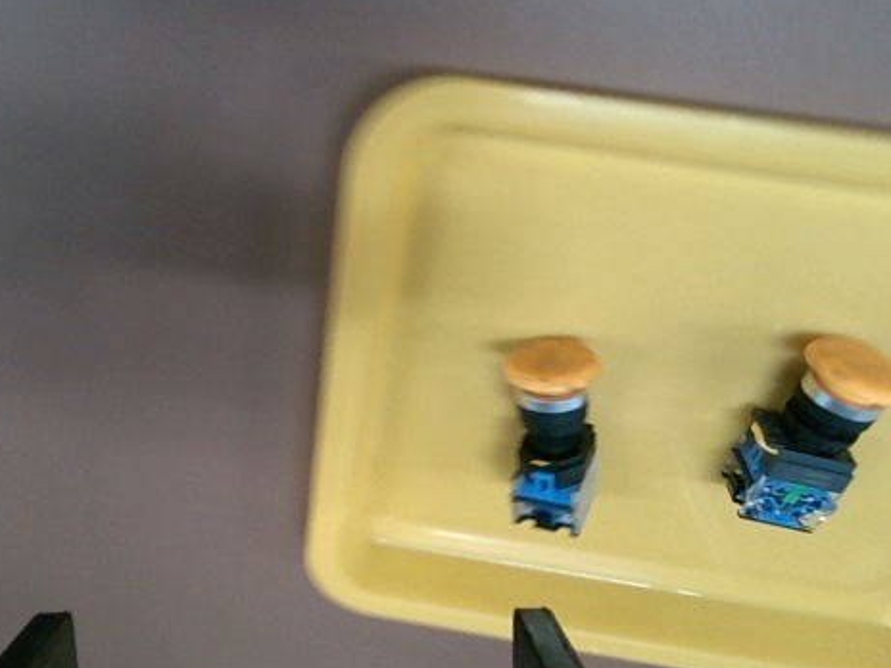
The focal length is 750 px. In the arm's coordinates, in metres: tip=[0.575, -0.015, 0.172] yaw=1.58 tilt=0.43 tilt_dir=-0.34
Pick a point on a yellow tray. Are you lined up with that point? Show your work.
Yellow tray: at (682, 238)
Where the gripper would land: (373, 308)
Offset right in the image ≈ 0.119 m
Offset up in the image ≈ 0.028 m
Image right, in the arm's axes = (cos(yaw), sin(yaw)) = (cos(1.58), sin(1.58)) = (-0.009, 1.000)
Image up, in the arm's axes = (-sin(yaw), cos(yaw)) = (-1.000, -0.009)
Move = offset right × image right + offset up × image up = 0.119 × (-0.009, 1.000) + 0.028 × (-1.000, -0.009) = (-0.029, 0.119) m
New position = tip + move = (0.575, -0.015) + (-0.029, 0.119) = (0.546, 0.104) m
Length of the move = √((-0.029)² + 0.119²) = 0.122 m
Lined up (within 0.02 m)? 0.122 ≥ 0.02, so no
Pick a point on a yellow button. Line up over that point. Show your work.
Yellow button: at (859, 377)
Where the gripper would land: (373, 308)
Offset right in the image ≈ 0.188 m
Offset up in the image ≈ -0.017 m
Image right, in the arm's axes = (cos(yaw), sin(yaw)) = (cos(1.58), sin(1.58)) = (-0.009, 1.000)
Image up, in the arm's axes = (-sin(yaw), cos(yaw)) = (-1.000, -0.009)
Move = offset right × image right + offset up × image up = 0.188 × (-0.009, 1.000) + (-0.017) × (-1.000, -0.009) = (0.015, 0.188) m
New position = tip + move = (0.575, -0.015) + (0.015, 0.188) = (0.590, 0.173) m
Length of the move = √(0.015² + 0.188²) = 0.189 m
Lined up before moving (within 0.02 m)? 0.189 ≥ 0.02, so no
